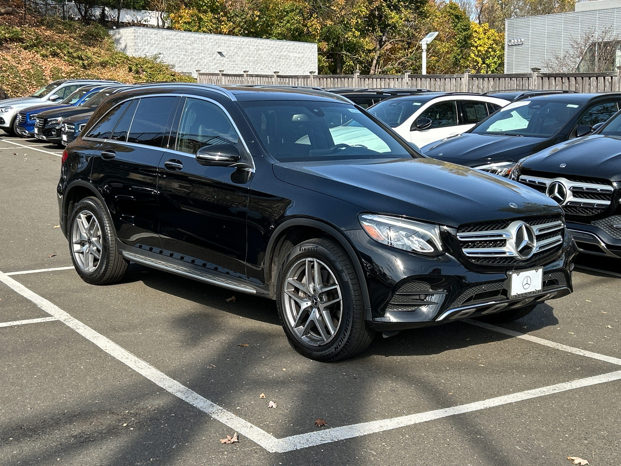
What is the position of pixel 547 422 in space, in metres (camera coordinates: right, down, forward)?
(1.27, 1.02, 4.00)

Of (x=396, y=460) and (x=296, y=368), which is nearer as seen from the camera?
(x=396, y=460)

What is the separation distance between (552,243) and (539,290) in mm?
413

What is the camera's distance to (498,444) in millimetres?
3742

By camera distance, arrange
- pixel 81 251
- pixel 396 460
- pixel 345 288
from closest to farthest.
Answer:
pixel 396 460
pixel 345 288
pixel 81 251

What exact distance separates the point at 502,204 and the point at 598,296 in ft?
7.72

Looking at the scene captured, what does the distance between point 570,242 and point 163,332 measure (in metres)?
3.06

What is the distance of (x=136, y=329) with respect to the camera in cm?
559

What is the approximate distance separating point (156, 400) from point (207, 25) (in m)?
46.5

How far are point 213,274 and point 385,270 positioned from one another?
1664mm

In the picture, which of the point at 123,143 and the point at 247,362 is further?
the point at 123,143

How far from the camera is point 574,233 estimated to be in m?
7.16

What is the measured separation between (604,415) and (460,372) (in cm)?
94

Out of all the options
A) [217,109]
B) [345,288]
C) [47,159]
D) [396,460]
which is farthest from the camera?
[47,159]

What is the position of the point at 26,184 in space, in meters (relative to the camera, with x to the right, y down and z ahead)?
(-5.31, -0.90, 13.95)

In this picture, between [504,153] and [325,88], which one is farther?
[325,88]

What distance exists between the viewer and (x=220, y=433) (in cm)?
383

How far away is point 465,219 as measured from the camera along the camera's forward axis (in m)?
4.64

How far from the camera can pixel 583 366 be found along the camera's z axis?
4.88 meters

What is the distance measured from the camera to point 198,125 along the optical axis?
6.01 metres

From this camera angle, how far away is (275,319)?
592 cm

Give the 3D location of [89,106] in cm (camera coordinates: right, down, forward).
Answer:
(-600, -344, 2027)

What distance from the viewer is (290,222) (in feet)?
16.4
